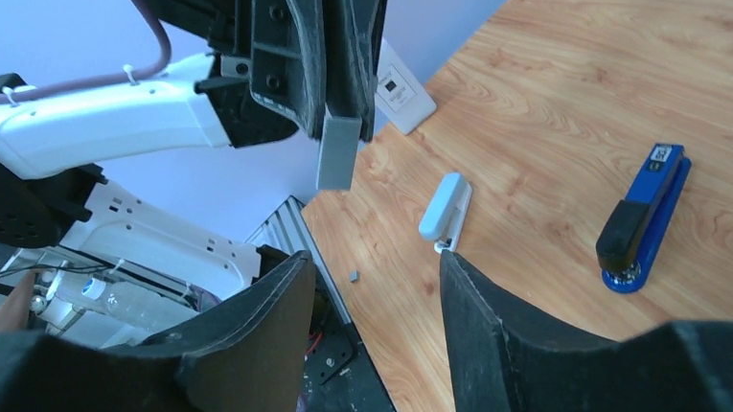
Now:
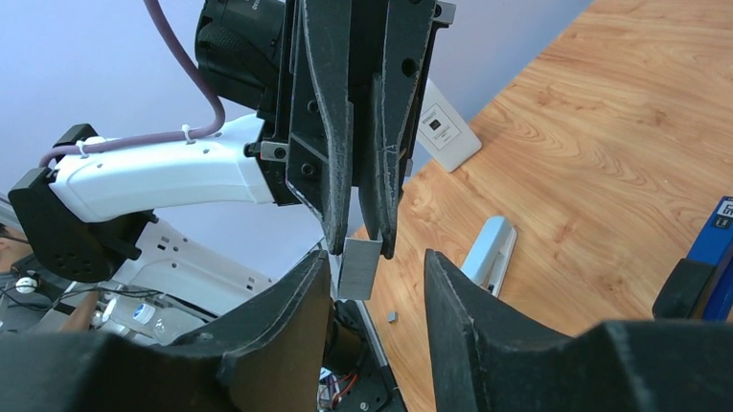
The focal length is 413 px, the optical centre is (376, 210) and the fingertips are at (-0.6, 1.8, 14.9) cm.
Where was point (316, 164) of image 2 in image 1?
[282, 75]
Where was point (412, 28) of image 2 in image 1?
out of view
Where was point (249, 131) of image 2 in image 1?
[198, 70]
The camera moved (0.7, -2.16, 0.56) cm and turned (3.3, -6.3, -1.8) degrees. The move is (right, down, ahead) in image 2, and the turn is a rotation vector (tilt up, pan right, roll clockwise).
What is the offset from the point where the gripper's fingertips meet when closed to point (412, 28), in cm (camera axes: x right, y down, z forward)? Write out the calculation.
Same point in image 1: out of view, so can't triangulate
Depth by eye ≈ 17.1 cm
Right of the camera = (x - centre x) · depth / focal length = (412 - 376) · 17.1 / 413 = 1.5 cm
Down from the camera = (y - centre y) · depth / focal length = (28 - 210) · 17.1 / 413 = -7.5 cm
Offset = (right, down, depth) - fingertips = (1.5, -7.5, 17.1) - (-0.6, 1.8, 14.9) = (2.1, -9.3, 2.2) cm
Is that point where the fingertips would close? no
